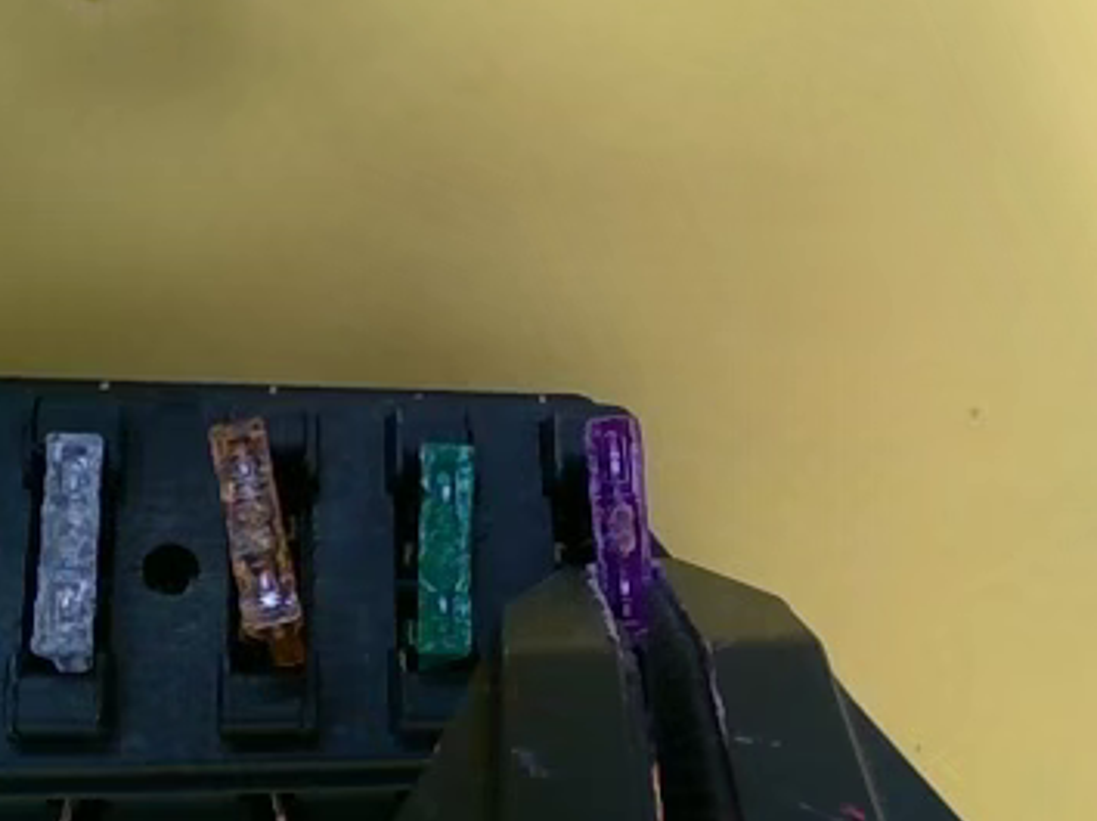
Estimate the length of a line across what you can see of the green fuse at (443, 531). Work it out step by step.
Real span: about 1.9 cm
Edge pixels: (443, 444), (443, 658)
Span in pixels = 658 - 444 = 214 px
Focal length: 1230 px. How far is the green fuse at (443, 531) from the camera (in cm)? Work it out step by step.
Depth = focal length * real span / span in pixels = 1230 * 1.9 / 214 = 10.9 cm
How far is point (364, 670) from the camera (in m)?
0.107
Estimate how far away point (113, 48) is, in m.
0.144
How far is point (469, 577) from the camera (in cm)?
10.9
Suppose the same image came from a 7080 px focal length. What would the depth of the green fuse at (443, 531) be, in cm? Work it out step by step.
Depth = focal length * real span / span in pixels = 7080 * 1.9 / 214 = 62.9 cm
